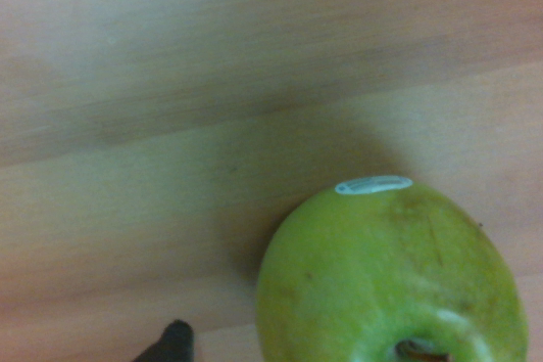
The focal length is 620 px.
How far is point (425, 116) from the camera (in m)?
0.181
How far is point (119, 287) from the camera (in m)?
0.191
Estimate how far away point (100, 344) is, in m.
0.195
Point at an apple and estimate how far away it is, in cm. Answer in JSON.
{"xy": [390, 274], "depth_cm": 13.6}
